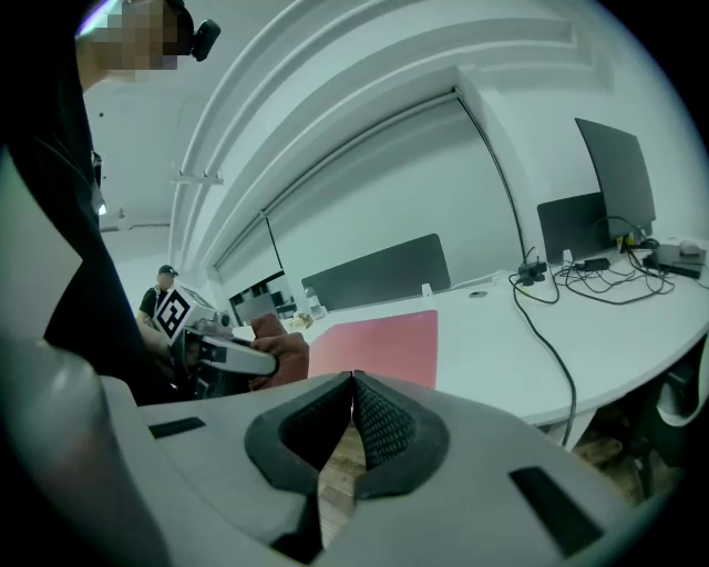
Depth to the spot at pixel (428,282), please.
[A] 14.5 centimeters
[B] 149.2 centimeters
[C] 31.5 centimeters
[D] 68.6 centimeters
D
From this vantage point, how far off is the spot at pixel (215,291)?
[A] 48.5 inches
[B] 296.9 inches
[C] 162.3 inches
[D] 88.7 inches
D
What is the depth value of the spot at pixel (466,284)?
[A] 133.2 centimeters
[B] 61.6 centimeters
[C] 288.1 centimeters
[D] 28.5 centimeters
B
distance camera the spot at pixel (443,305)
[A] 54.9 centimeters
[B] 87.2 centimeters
A
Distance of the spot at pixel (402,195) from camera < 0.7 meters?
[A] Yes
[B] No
B
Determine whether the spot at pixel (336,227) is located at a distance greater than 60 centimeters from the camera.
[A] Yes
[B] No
A
